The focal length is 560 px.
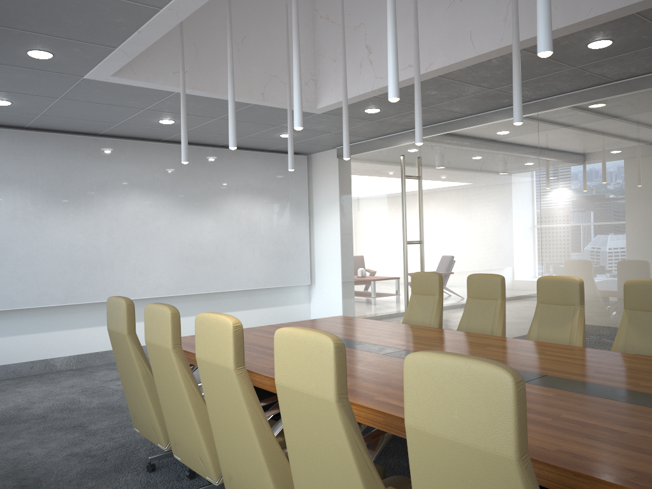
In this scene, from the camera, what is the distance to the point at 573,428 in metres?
2.56

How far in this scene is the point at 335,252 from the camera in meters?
10.5

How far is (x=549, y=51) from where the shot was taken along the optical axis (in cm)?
264

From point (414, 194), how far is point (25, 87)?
5489mm

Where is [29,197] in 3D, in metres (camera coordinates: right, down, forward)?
(-4.14, -0.66, 7.88)

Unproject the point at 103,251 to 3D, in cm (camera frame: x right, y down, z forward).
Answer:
(-335, 10, 849)

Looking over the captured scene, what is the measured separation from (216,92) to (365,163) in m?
3.91

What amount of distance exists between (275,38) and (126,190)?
350cm

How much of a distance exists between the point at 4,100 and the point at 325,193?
5638 mm

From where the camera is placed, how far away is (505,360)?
404 centimetres

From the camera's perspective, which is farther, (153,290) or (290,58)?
(153,290)

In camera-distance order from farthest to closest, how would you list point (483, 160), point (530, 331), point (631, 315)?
point (483, 160)
point (530, 331)
point (631, 315)

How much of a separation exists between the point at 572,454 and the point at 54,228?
25.1 ft

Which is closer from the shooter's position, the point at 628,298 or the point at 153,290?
the point at 628,298

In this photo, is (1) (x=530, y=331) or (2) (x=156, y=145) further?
(2) (x=156, y=145)

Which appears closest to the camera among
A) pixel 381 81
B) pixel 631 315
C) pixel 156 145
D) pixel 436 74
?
pixel 631 315

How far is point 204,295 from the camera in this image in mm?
9732

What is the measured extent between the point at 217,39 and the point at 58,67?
5.85 ft

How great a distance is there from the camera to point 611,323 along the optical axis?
21.5 feet

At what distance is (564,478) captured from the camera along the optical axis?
213 cm

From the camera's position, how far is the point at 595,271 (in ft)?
21.9

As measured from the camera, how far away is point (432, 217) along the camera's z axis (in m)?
8.61

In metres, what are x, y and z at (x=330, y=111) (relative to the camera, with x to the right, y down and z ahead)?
(0.06, -1.76, 7.45)
